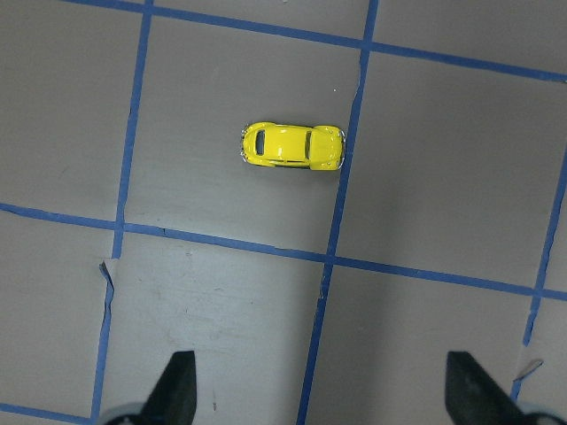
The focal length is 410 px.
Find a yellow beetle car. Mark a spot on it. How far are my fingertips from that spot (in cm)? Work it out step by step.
Where the fingertips would meet: pixel (317, 361), depth ≈ 16.0 cm
Yellow beetle car: pixel (270, 145), depth ≈ 42.4 cm
Forward = object depth - fingertip depth = 42.4 - 16.0 = 26.4 cm
Right of the fingertips ≈ -2.8 cm
Down from the fingertips ≈ -12.8 cm
Straight-line distance = √(forward² + right² + down²) = √(26.4² + (-2.8)² + (-12.8)²) = 29.5 cm
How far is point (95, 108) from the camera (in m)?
0.455
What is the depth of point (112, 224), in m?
0.466
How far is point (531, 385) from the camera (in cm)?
48.0
